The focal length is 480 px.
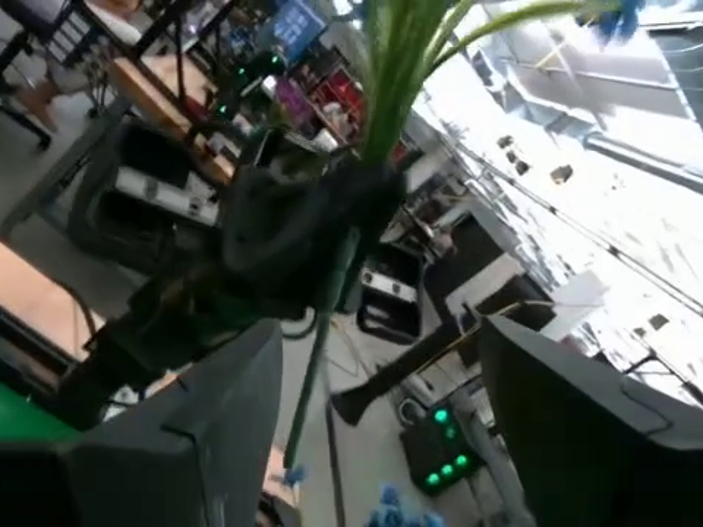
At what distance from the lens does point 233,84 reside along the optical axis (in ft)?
6.173

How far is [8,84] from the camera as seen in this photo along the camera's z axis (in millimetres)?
2110

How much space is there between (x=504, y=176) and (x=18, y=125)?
468.4cm

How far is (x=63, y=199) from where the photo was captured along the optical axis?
177.9 cm

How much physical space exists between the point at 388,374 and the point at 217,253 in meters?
3.042

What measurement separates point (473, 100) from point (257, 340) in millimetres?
5667

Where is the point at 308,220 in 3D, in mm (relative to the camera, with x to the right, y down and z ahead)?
(-19, -18, 201)

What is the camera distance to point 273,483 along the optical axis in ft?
2.498

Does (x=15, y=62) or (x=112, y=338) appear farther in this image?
(x=15, y=62)

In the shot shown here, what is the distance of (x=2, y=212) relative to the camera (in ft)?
5.650

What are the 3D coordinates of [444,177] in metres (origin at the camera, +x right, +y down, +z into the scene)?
(1.071, -0.996, 5.562)

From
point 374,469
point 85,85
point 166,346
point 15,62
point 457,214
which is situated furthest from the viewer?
point 457,214

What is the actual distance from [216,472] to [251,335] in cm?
3.1

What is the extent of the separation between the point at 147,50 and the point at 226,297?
1.774 meters

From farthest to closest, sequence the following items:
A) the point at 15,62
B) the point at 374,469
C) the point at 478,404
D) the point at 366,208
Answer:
the point at 478,404
the point at 374,469
the point at 15,62
the point at 366,208

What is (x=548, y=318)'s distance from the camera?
13.867ft

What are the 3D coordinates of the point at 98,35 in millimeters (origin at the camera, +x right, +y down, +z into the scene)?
(-874, -788, 1581)

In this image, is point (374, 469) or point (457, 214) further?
point (457, 214)

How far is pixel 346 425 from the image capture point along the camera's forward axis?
3084 millimetres

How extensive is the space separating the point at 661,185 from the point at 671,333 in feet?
4.530

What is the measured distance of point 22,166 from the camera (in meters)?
2.012

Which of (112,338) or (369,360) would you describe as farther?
(369,360)

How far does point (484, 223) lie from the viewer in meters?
5.504
